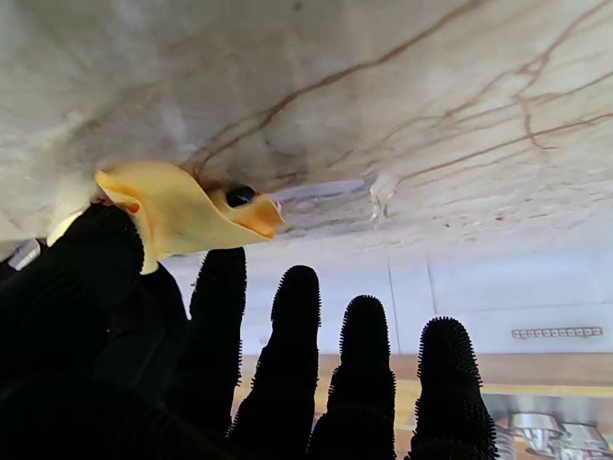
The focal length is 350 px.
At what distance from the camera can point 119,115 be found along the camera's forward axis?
0.213 feet

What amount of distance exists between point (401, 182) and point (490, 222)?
11.0 centimetres

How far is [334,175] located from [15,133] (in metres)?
0.08

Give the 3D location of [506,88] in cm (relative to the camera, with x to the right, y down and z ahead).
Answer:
(3.8, -2.7, 7.2)

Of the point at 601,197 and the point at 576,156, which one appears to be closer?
the point at 576,156

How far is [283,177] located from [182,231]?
3.7 centimetres

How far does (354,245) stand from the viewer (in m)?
0.25

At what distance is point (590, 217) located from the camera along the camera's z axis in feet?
0.72

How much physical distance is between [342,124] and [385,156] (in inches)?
0.93

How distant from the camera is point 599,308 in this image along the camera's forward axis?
39.2 cm

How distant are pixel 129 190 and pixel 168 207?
0.01m

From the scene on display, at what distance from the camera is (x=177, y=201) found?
0.321 feet

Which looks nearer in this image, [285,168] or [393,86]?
[393,86]

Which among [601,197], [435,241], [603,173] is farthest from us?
[435,241]

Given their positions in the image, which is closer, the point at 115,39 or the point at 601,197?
the point at 115,39

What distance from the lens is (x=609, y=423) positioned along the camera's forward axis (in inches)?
14.35

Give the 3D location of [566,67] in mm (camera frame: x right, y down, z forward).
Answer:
(46, -29, 67)

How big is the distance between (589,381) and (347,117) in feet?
1.48

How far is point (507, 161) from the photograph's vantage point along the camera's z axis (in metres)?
0.11

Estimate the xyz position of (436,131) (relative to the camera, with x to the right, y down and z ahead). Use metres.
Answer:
(0.030, -0.023, 0.087)

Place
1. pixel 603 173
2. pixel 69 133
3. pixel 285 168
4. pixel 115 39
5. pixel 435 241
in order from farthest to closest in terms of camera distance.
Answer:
pixel 435 241, pixel 603 173, pixel 285 168, pixel 69 133, pixel 115 39

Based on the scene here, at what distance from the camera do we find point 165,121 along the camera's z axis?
6.9 centimetres

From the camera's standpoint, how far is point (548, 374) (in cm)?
39.6
